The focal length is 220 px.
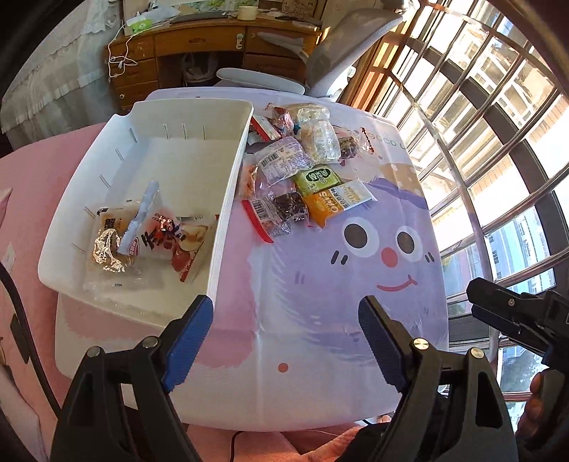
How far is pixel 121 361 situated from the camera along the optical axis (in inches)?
2.31

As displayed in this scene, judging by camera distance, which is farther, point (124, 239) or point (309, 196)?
point (309, 196)

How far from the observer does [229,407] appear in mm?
204

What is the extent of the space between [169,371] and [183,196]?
283 millimetres

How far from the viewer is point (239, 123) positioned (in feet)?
1.033

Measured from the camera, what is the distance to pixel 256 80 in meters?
0.437

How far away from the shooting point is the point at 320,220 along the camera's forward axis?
0.305m

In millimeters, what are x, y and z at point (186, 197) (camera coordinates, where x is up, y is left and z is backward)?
(65, 142, -297)

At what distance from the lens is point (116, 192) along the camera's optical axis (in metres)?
0.280

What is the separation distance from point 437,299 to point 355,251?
185mm

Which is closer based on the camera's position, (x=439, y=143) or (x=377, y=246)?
(x=377, y=246)

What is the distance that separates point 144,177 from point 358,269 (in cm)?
36.6

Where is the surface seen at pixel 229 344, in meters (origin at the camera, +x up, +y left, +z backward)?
(-0.123, 0.063, -0.236)

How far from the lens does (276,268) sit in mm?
281

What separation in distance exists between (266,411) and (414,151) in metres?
0.741

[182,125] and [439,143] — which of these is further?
[439,143]

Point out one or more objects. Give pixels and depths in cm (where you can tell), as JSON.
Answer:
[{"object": "orange oat bar", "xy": [334, 203], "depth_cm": 31.3}, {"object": "white bin", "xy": [228, 199], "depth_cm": 22.5}, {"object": "pink blanket", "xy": [27, 199]}, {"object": "grey office chair", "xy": [342, 46]}, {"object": "green packet", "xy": [319, 177], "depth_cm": 33.0}, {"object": "wooden desk", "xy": [199, 46]}]

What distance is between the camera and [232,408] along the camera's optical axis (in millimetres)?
204
